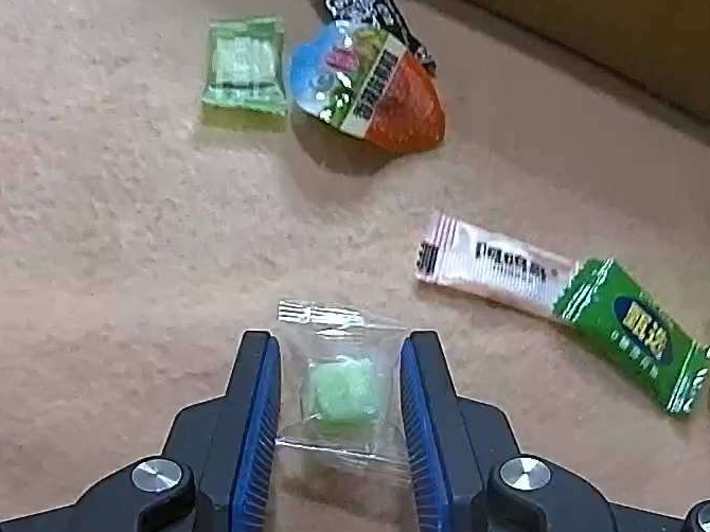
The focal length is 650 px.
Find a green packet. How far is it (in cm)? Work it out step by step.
Pixel: (243, 70)
Opposite edges: (207, 64), (282, 72)
Apparent size = √((282 − 207)² + (72 − 64)²) = 75 px
True size ≈ 2.3 cm
Distance from the camera = focal length × true size ÷ apparent size = 650 × 2.3 ÷ 75 = 19.9 cm
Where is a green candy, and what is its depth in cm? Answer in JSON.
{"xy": [343, 393], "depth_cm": 10.9}
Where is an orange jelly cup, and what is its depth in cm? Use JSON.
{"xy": [370, 94], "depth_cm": 17.8}
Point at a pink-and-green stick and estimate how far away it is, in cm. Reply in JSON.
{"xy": [561, 306], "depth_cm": 15.3}
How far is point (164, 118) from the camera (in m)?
0.18
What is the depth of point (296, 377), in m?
0.11
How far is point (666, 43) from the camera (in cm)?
21.5
